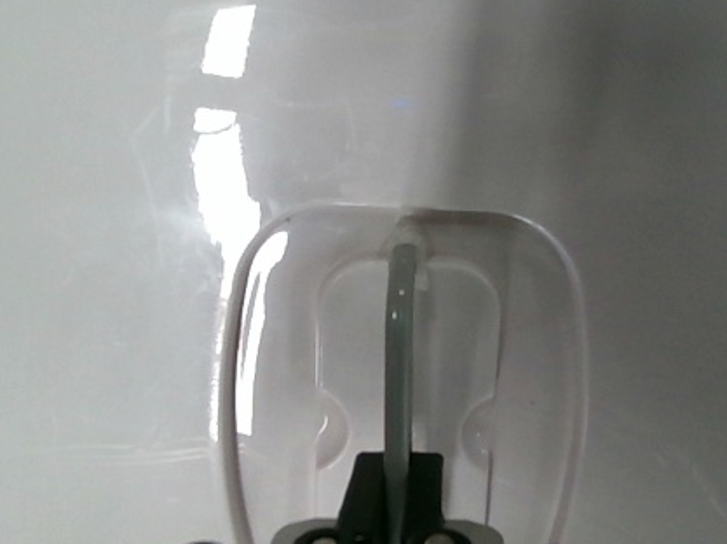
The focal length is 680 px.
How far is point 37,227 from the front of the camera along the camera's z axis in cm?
20.4

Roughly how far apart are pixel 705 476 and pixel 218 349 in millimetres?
165

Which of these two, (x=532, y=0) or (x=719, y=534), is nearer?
(x=532, y=0)

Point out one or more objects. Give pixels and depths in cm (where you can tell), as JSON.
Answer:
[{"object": "lid", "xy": [609, 75], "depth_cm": 18.4}, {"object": "clear central handle", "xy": [400, 337]}]

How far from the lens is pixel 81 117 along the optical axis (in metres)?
0.197

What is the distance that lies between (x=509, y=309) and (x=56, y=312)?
13.6 centimetres

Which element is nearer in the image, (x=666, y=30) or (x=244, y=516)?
(x=666, y=30)

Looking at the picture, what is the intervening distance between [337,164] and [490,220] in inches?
1.90

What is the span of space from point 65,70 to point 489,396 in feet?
0.511

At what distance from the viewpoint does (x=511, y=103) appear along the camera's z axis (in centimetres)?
18.9

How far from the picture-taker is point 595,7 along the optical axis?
179 millimetres

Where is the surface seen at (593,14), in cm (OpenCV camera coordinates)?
(6.4, -7.2, 18.0)

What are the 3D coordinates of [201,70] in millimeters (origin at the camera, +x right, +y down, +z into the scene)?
(-45, -57, 194)

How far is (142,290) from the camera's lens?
0.695ft

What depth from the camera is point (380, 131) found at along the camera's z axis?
193 mm

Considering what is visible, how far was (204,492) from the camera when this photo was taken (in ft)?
0.744

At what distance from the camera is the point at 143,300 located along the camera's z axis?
21.3 centimetres
